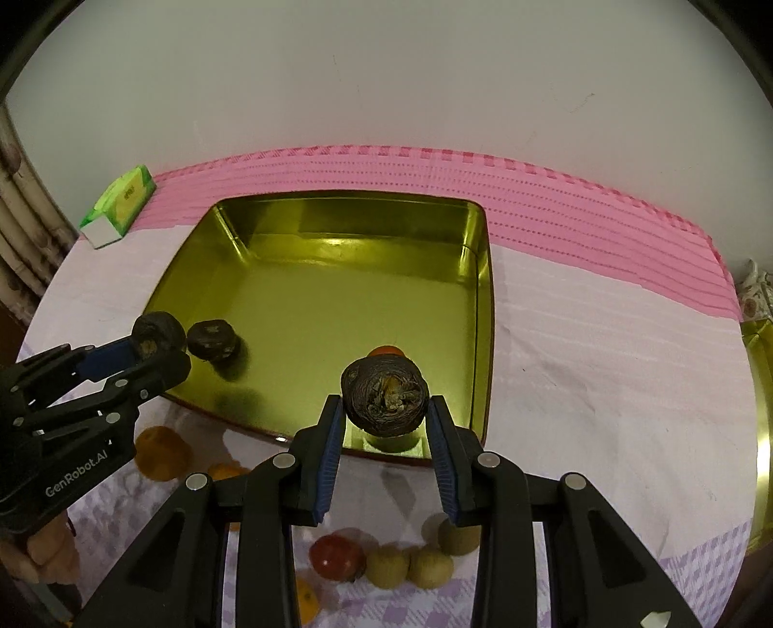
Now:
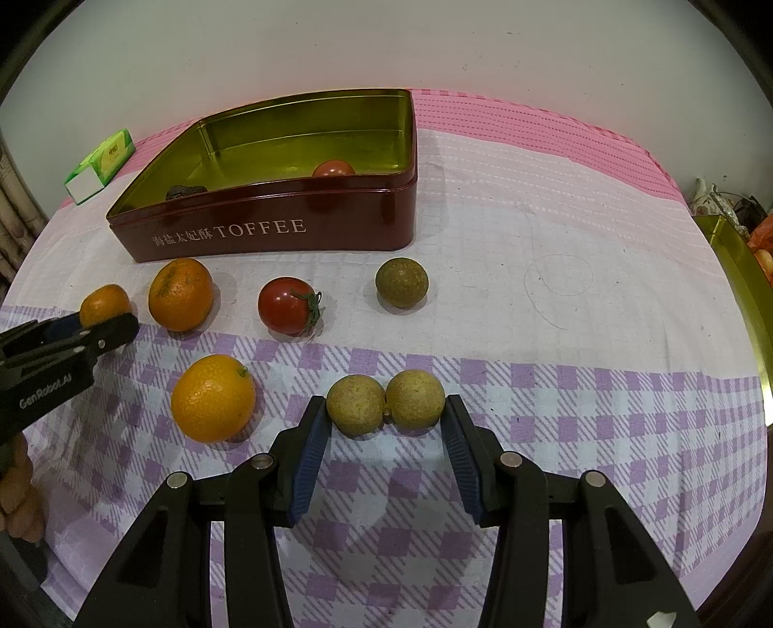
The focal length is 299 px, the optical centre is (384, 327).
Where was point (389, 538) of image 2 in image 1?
out of view
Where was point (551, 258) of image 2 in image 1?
[593, 464]
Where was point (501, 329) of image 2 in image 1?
hidden
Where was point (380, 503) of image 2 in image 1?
out of view
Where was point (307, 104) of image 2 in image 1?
[351, 201]
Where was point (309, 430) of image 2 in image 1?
on the gripper
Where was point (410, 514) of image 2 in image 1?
out of view
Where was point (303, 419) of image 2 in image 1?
on the gripper
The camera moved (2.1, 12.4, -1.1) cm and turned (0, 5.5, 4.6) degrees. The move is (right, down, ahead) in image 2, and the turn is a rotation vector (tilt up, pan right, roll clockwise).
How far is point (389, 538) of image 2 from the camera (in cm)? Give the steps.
In image 1: out of view, so can't triangulate
Depth by eye ≈ 9.8 cm
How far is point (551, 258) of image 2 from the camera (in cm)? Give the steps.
In image 1: (593, 464)
Lens distortion: too large to triangulate
Depth by eye ≈ 16.8 cm
